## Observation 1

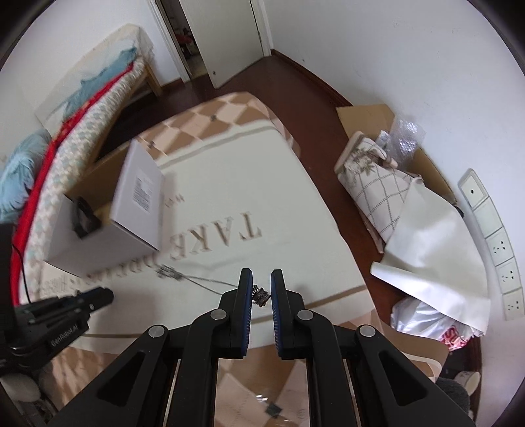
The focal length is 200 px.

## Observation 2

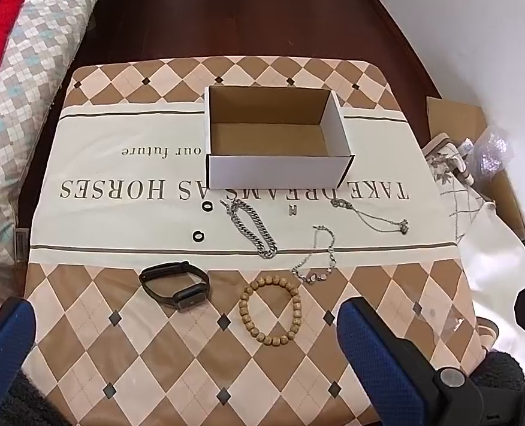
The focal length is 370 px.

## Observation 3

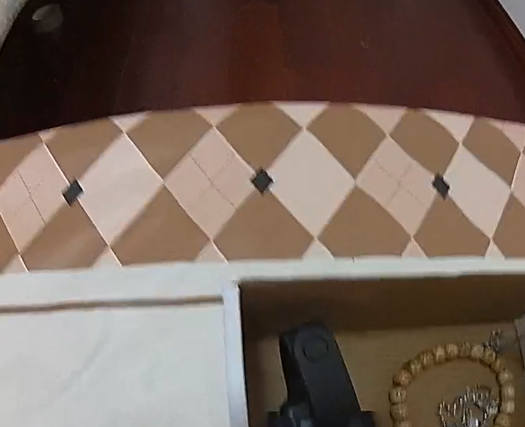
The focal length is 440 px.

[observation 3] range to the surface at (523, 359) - 21.7 cm
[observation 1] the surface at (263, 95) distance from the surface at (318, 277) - 128.7 cm
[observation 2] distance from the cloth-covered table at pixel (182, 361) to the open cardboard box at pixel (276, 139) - 32.5 cm
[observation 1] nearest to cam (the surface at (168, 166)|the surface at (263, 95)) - the surface at (168, 166)
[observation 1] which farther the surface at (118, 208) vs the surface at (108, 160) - the surface at (108, 160)
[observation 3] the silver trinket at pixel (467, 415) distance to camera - 19.9 cm
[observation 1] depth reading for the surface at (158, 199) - 22.8 cm
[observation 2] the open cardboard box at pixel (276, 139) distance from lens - 52.4 cm
